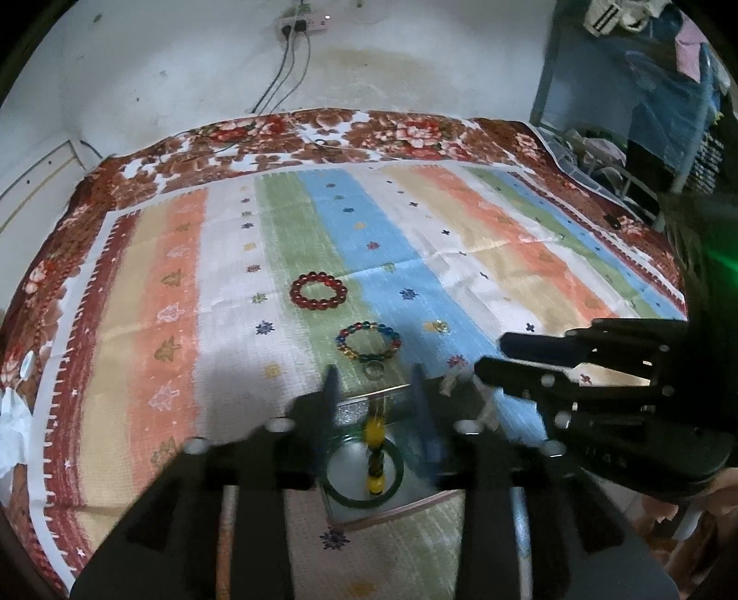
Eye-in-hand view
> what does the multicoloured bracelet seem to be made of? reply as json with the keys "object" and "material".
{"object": "multicoloured bracelet", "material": "beads"}
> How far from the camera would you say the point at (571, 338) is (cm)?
13.4 centimeters or so.
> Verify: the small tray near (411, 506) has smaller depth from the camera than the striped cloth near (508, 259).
yes
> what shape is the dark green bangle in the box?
it's a round ring with an open middle.
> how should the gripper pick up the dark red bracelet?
pinch it gently by one side of the loop and lift slowly so the string isn't stretched.
